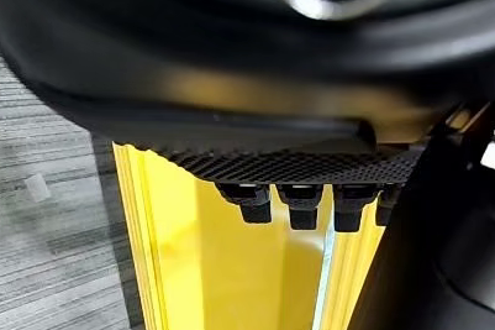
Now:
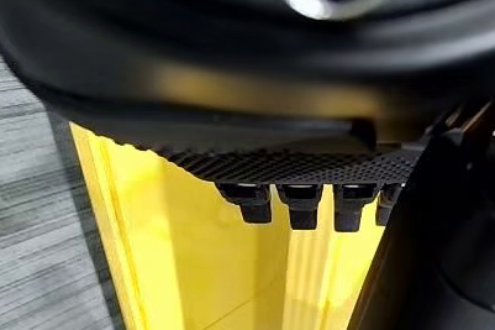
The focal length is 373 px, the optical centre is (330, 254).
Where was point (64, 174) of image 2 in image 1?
[109, 230]
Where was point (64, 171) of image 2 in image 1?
[109, 227]
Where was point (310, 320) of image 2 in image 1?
out of view
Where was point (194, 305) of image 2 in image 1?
out of view
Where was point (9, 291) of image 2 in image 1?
out of view
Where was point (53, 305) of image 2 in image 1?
out of view
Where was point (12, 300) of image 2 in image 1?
out of view
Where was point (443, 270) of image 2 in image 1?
on the gripper
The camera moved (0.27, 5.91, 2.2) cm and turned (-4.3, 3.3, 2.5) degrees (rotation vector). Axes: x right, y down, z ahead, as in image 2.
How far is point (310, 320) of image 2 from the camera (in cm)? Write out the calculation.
Match in image 1: out of view, so can't triangulate
Depth ~ 41.1 cm
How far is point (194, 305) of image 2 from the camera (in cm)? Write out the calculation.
Match in image 1: out of view, so can't triangulate
Depth ~ 79.6 cm
